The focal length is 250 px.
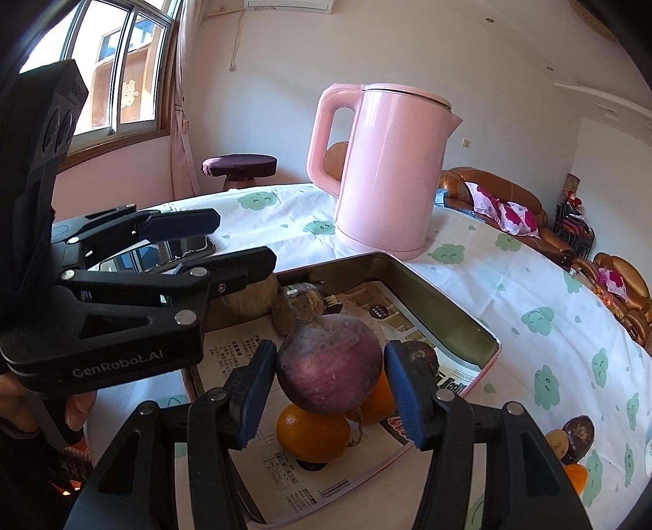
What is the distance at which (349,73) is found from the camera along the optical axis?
170.2cm

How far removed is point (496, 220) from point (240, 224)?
7.701ft

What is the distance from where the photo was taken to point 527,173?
7.833 ft

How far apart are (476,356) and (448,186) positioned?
93.78 inches

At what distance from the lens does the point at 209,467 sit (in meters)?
0.043

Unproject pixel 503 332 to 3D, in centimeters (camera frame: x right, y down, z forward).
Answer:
(19.7, 5.8, 23.0)

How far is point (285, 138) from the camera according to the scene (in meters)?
1.997

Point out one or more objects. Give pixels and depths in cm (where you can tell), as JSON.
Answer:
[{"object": "dark fruit", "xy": [579, 434]}, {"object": "round purple root", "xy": [330, 363], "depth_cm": 9.2}]

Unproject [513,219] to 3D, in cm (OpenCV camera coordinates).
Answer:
(186.9, -61.6, 197.7)

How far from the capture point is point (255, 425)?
7.5cm

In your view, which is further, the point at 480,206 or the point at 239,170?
the point at 480,206

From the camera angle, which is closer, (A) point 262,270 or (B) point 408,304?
(A) point 262,270

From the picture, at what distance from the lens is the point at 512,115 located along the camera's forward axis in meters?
1.942

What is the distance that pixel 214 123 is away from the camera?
5.830 feet

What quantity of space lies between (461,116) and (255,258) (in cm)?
296.0

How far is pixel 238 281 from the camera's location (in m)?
0.104

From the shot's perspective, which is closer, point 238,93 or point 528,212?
point 238,93

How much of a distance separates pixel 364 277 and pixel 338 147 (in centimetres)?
147.7
